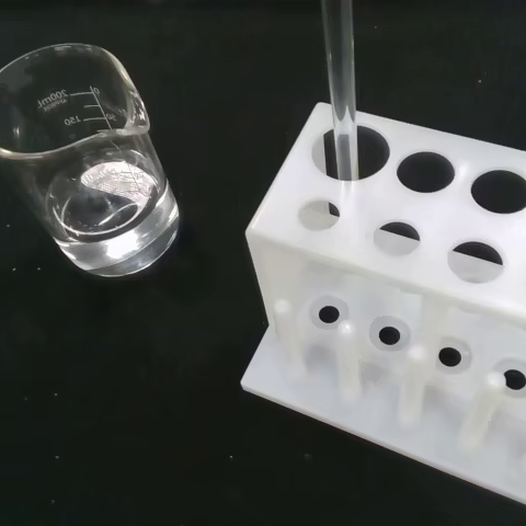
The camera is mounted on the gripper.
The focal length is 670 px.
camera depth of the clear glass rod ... 7.9 in
